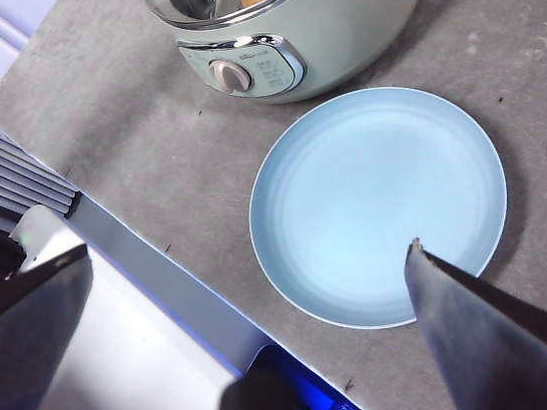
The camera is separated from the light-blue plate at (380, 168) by 37.8 cm.
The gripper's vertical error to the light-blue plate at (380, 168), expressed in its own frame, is 6.3 cm down.
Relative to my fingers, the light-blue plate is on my right.
